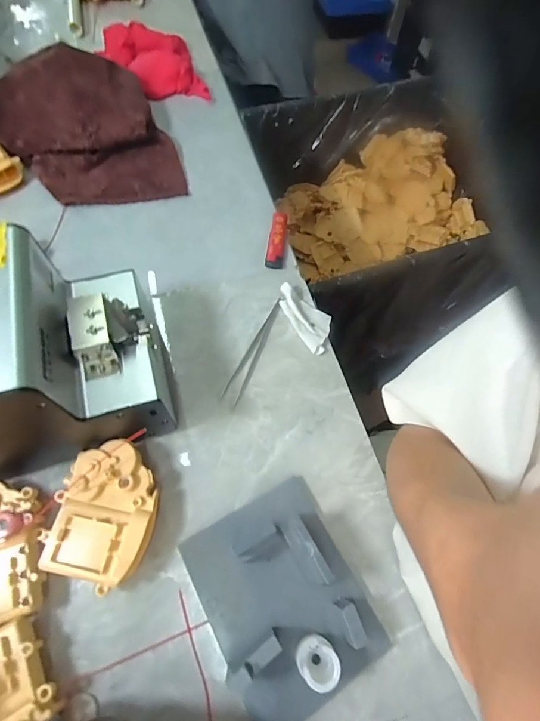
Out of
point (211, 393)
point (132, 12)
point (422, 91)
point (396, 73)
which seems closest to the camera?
point (211, 393)

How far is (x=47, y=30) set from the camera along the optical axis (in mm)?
597

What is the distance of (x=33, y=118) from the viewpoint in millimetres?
445

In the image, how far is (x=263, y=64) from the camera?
2.541 ft

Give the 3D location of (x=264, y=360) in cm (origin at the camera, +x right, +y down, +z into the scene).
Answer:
(-0.6, 0.0, 37.9)

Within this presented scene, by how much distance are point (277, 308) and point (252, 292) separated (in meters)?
0.035

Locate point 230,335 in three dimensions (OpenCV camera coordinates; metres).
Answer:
(-0.041, -0.027, 0.395)

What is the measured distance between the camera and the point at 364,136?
810 mm

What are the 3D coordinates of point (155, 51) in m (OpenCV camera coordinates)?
(-0.170, -0.459, 0.558)

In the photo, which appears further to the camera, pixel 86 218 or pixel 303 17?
pixel 303 17

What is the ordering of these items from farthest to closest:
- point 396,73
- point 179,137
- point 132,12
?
point 396,73
point 132,12
point 179,137

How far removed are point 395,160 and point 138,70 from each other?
0.522m

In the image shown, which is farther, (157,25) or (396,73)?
(396,73)

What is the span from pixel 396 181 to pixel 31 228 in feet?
2.298

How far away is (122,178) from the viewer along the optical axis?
0.476 m

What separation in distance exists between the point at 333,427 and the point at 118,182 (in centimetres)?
40.0

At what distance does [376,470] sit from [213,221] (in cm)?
33.8

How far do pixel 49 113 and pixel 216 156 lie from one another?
7.88 inches

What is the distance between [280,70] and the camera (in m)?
0.796

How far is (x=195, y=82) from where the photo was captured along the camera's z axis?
1.836ft

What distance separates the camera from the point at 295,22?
0.757 meters

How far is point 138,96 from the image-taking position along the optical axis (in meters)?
0.504

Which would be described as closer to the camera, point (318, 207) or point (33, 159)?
point (33, 159)
